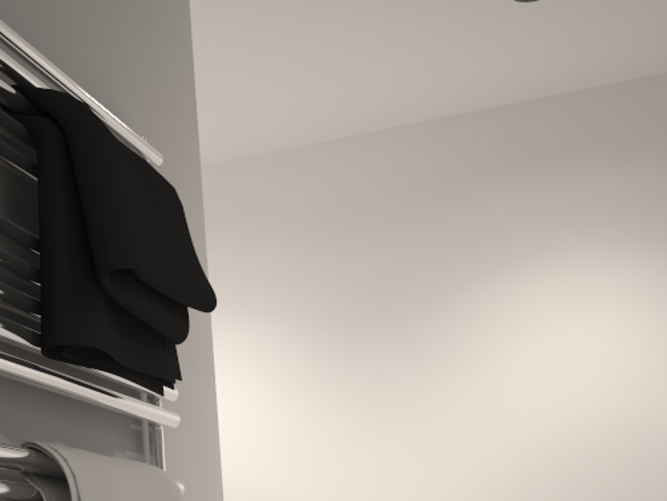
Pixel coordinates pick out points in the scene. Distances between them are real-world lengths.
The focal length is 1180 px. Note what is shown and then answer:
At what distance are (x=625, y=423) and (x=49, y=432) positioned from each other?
191 cm

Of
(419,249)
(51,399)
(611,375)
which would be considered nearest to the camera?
(51,399)

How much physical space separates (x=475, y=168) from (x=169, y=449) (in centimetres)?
176

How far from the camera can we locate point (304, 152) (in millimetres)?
3299

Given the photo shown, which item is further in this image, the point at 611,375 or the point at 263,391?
the point at 263,391

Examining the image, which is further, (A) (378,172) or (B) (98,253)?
(A) (378,172)

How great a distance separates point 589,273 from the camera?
9.80ft

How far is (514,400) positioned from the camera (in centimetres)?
295

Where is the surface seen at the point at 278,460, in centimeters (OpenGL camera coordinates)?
(-15, -55, -308)

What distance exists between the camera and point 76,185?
1.24 metres

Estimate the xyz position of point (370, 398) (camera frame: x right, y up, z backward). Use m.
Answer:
(0.10, -0.38, -3.06)

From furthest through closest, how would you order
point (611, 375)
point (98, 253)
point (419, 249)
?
1. point (419, 249)
2. point (611, 375)
3. point (98, 253)

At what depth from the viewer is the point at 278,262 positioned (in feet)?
10.6

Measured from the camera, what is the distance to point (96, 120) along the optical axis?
125cm

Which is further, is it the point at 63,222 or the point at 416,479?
the point at 416,479

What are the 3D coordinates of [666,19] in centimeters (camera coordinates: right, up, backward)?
(78, 54, -279)

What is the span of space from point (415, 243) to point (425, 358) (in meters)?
0.31

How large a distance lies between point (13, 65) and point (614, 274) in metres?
2.03

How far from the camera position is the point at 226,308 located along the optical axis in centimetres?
324

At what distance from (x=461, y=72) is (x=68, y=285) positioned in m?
1.93

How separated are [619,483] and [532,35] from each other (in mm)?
1090

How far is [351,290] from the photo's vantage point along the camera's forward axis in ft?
10.3

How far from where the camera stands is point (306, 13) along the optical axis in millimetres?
2607
